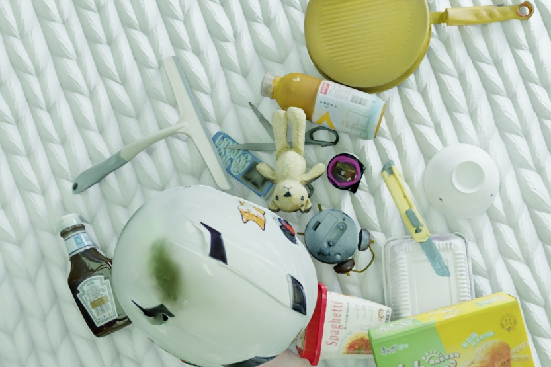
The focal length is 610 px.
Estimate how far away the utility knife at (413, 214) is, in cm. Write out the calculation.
Edges: (385, 163), (441, 276)
Actual span parallel to the image plane ≈ 18.9 cm
Span in the image = √((441 − 385)² + (276 − 163)²) = 126 px
Depth = focal length × actual span / span in the image = 610 × 18.9 / 126 = 91.5 cm
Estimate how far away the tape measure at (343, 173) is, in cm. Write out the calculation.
Edges: (351, 154), (338, 189)
Actual span parallel to the image plane ≈ 5.7 cm
Span in the image = √((351 − 338)² + (189 − 154)²) = 37 px
Depth = focal length × actual span / span in the image = 610 × 5.7 / 37 = 94.0 cm
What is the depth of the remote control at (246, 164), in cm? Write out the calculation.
Edges: (212, 139), (274, 185)
Actual span parallel to the image plane ≈ 12.2 cm
Span in the image = √((274 − 212)² + (185 − 139)²) = 77 px
Depth = focal length × actual span / span in the image = 610 × 12.2 / 77 = 96.6 cm
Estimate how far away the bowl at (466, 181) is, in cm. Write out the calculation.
Edges: (423, 181), (500, 181)
Actual span parallel to the image plane ≈ 11.7 cm
Span in the image = 500 − 423 = 77 px
Depth = focal length × actual span / span in the image = 610 × 11.7 / 77 = 92.7 cm
